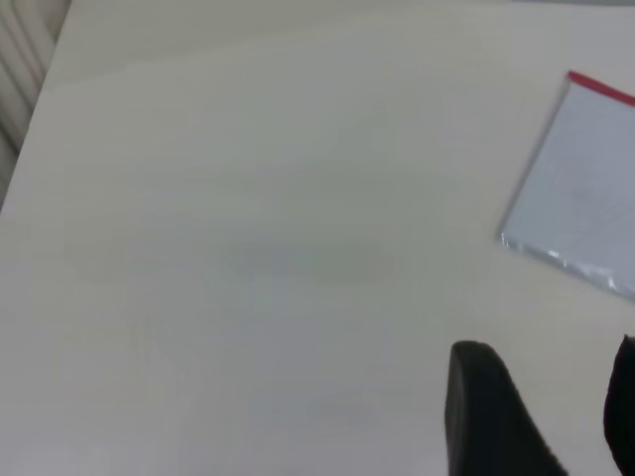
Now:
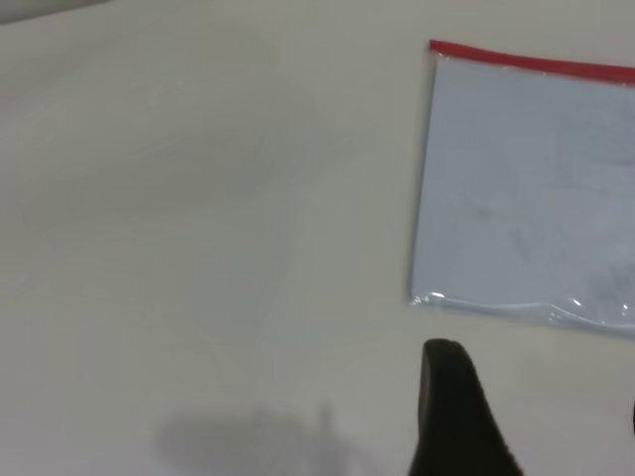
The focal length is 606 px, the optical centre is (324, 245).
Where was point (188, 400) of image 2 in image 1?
[303, 246]
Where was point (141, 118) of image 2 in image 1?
[328, 60]
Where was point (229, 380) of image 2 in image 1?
[337, 243]
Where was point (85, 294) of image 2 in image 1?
[255, 158]
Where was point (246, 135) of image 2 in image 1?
[401, 89]
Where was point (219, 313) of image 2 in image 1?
[344, 198]
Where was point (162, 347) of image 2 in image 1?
[296, 207]
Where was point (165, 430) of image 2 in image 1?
[281, 260]
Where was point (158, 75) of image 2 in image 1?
[349, 36]
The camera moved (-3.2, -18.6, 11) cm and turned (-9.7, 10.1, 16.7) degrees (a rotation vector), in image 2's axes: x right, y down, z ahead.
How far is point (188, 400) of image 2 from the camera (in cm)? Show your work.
Match in image 1: (303, 246)
Lens distortion: small
Without the rotation = (303, 246) rotated by (9.7, -10.1, -16.7) degrees = (181, 165)
Parallax in y = 165 − 400 = -235 px
Pixels from centre = 165 − 245 = -80 px
Depth = (focal length × move down − pixels from centre × move ahead) / parallax = (606 × (-18.6) − (-80) × 11) / (-235) = (-11271.6 − (-880)) / (-235) = -10391.6 / (-235) = 44.2 cm
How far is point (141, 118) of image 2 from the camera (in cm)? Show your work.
Match in image 1: (328, 60)
Lens distortion: small
Without the rotation = (328, 60) rotated by (9.7, -10.1, -16.7) degrees = (143, -40)
Parallax in y = -40 − 118 = -158 px
Pixels from centre = -40 − 245 = -285 px
Depth = (focal length × move down − pixels from centre × move ahead) / parallax = (606 × (-18.6) − (-285) × 11) / (-158) = (-11271.6 − (-3135)) / (-158) = -8136.6 / (-158) = 51.5 cm
